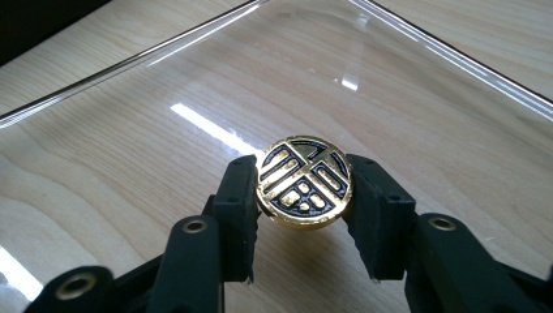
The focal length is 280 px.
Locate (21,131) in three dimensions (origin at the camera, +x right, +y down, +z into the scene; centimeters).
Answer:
(-13.9, -1.4, 15.4)

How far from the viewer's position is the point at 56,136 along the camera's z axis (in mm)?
152

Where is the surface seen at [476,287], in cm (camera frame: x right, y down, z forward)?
(3.5, 2.3, 4.9)

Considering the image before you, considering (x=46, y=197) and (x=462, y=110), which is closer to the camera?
(x=46, y=197)

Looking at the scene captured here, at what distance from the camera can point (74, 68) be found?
0.178 m

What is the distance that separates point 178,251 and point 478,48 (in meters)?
0.220

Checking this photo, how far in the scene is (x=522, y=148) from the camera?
0.481 ft

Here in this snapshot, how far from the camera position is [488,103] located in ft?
0.531

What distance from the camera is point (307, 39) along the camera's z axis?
0.625 ft

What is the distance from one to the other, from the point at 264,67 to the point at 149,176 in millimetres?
94

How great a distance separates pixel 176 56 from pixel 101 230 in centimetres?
11.4

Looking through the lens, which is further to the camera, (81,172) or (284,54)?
(284,54)

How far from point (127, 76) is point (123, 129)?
0.042 metres

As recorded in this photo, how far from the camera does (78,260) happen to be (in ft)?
0.391

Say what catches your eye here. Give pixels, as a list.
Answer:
- clear glass tray (163, 131)

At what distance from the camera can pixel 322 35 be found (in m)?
0.192

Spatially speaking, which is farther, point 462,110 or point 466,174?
point 462,110

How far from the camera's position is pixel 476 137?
0.492ft
